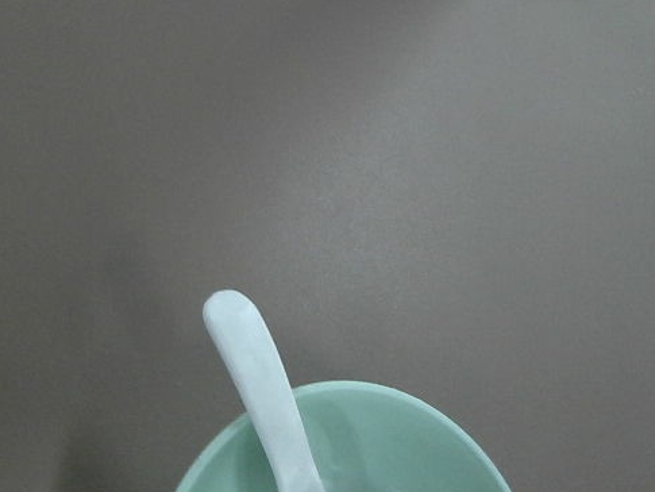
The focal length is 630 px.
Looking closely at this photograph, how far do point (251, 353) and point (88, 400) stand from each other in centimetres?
8.3

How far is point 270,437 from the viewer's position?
201 millimetres

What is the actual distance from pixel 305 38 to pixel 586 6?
0.844ft

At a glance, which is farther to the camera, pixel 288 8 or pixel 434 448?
pixel 288 8

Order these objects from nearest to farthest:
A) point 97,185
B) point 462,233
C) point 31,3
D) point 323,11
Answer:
point 97,185 < point 31,3 < point 462,233 < point 323,11

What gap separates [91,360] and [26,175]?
85 millimetres

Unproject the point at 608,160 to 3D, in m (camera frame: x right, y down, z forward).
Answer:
(0.186, -0.057, 0.417)

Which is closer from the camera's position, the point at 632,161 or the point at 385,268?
the point at 385,268

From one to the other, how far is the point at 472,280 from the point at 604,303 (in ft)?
0.29

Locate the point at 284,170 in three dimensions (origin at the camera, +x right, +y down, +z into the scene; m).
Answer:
(-0.022, -0.038, 0.315)

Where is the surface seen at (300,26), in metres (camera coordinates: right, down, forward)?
(-0.016, -0.127, 0.359)

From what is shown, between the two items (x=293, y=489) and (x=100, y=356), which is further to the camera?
(x=100, y=356)

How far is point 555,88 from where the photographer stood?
0.43 m

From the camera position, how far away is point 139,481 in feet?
0.77

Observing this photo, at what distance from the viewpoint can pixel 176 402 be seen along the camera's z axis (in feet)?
0.82

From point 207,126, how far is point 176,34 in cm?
5.6

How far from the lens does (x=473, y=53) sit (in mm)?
409

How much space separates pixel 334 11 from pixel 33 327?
24.7cm

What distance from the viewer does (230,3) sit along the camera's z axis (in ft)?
1.13

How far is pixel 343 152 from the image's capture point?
33.4 centimetres

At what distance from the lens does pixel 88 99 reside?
0.29 metres

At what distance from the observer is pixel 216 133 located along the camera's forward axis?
30.9cm

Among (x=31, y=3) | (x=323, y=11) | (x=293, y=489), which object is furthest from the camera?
(x=323, y=11)
